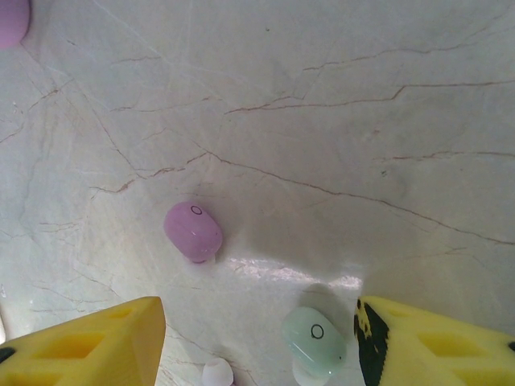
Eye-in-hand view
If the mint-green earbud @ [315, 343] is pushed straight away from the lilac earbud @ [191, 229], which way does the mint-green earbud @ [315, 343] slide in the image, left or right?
Right.
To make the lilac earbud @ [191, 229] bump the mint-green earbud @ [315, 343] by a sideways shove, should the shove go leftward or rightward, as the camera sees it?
Rightward.
